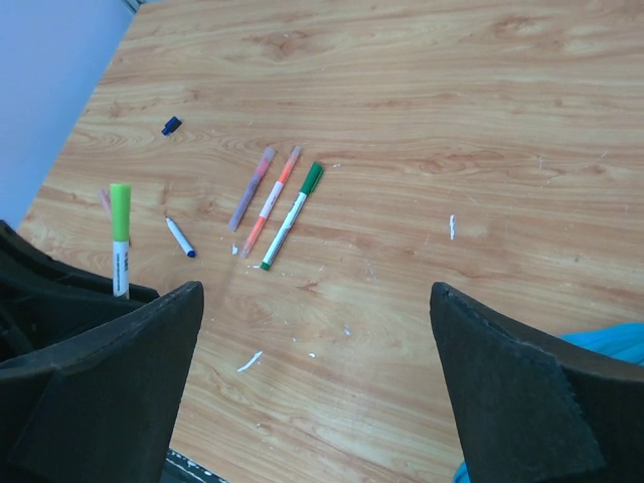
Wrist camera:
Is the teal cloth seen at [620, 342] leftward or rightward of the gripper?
right
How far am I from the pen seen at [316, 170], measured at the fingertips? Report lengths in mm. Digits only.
330
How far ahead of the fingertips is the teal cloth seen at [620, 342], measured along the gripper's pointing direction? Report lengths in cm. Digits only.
3.9
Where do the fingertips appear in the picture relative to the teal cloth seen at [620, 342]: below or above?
above
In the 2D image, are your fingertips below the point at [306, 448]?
no
